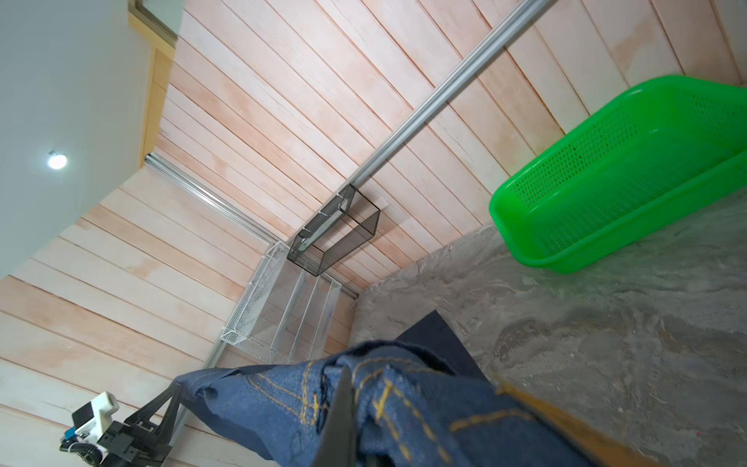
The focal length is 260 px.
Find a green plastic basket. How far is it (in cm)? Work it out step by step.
Location: (654, 156)
Endpoints: (598, 111), (657, 229)
Size in pixels = √((657 − 598)² + (229 − 111)²) = 132 px
Actual size ≈ 25.8 cm
Depth = focal length × actual size / size in pixels = 260 × 25.8 / 132 = 50.8 cm
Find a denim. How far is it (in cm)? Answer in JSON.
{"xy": [400, 401], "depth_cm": 7.1}
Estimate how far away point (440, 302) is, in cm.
75.4
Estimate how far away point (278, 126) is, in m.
0.764
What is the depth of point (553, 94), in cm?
56.3
